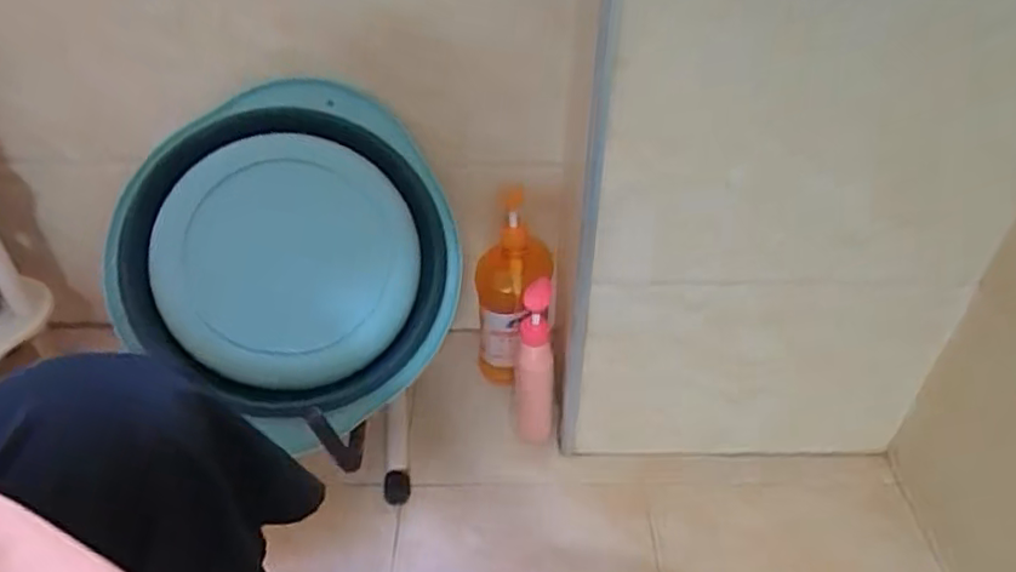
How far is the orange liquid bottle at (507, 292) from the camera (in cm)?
93.4
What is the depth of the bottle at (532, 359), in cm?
87.5
